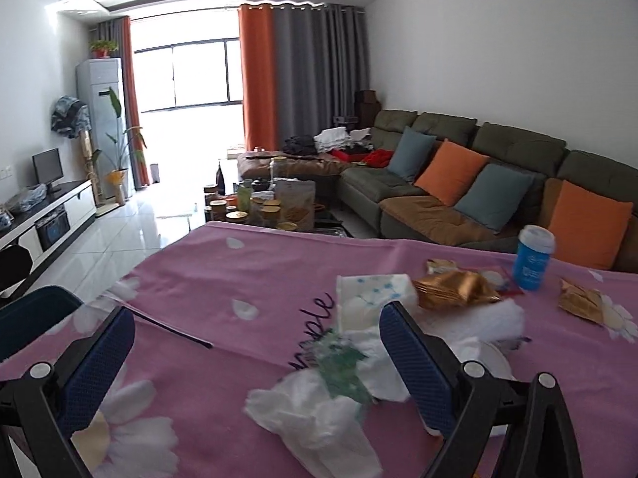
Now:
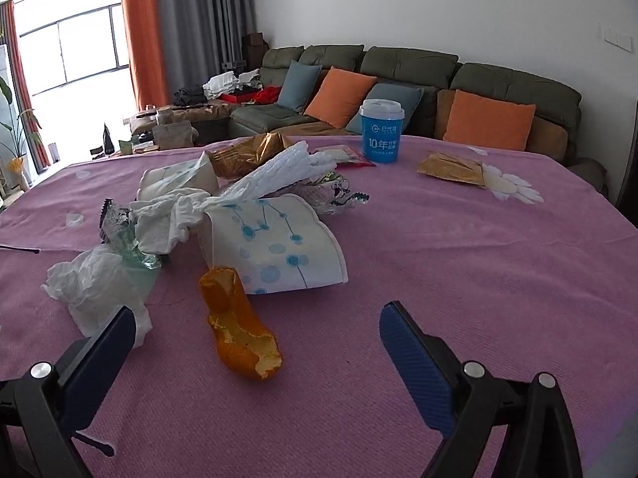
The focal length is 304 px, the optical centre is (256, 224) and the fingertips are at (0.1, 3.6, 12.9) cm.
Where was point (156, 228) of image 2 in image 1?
[385, 372]
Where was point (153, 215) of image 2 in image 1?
[383, 358]
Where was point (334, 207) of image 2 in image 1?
[510, 352]
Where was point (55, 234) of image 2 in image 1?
[226, 325]
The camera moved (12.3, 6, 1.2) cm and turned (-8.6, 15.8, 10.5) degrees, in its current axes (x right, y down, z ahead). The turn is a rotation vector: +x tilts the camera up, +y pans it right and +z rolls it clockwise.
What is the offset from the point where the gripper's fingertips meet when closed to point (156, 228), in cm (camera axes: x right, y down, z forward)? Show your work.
Same point in image 1: (385, 372)
Lens distortion: too large to triangulate
Depth by eye ~ 20.7 cm
Right of the camera ~ -7.1 cm
Down from the camera ~ 0.3 cm
Offset = (right, down, depth) - fingertips = (-7.1, 0.3, 20.7) - (0.1, 3.6, 12.9) = (-7.2, -3.3, 7.8) cm
Is that point where the fingertips would close? no
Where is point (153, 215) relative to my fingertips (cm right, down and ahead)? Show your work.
Same point in image 1: (383, 358)
Lens distortion: too large to triangulate
Depth by eye ~ 21.1 cm
Right of the camera ~ -7.4 cm
Down from the camera ~ -0.7 cm
Offset = (right, down, depth) - fingertips = (-7.4, -0.7, 21.1) - (0.1, 3.6, 12.9) = (-7.5, -4.3, 8.2) cm
Is that point where the fingertips would close? no
